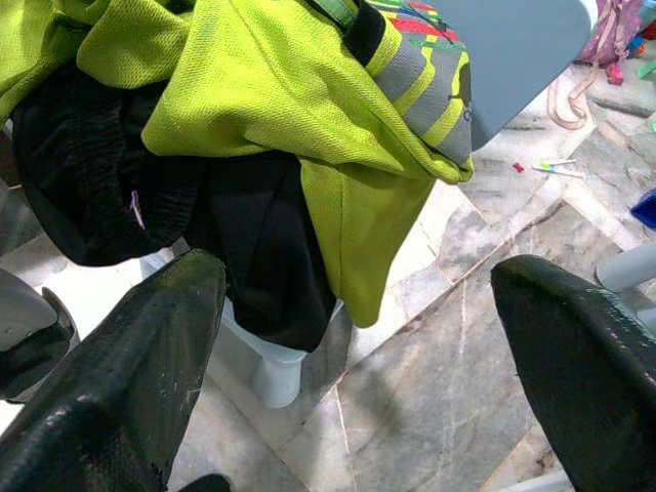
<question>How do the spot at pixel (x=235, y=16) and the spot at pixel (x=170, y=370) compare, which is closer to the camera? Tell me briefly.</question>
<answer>Should be the spot at pixel (x=170, y=370).</answer>
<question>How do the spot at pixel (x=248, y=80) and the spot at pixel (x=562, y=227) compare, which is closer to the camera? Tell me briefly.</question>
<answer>Should be the spot at pixel (x=248, y=80).</answer>
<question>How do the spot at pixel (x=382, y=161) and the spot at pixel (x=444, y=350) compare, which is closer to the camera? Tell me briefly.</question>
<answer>Should be the spot at pixel (x=382, y=161).</answer>
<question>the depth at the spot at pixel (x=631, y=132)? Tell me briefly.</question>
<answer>Maybe 119.4 cm.</answer>
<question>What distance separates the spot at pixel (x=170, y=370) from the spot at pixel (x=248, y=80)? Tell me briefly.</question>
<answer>Close to 16.1 cm.</answer>
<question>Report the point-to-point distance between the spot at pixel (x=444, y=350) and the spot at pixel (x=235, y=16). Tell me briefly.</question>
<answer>Somewhere around 78.2 cm.</answer>
